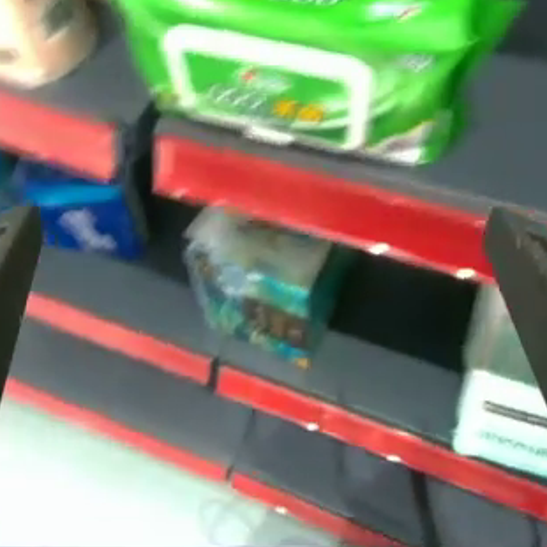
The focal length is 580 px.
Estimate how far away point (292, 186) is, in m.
0.36
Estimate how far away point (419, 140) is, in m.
0.32
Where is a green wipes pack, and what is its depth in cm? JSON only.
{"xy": [304, 39], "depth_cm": 28.2}
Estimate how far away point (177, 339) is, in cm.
79.9
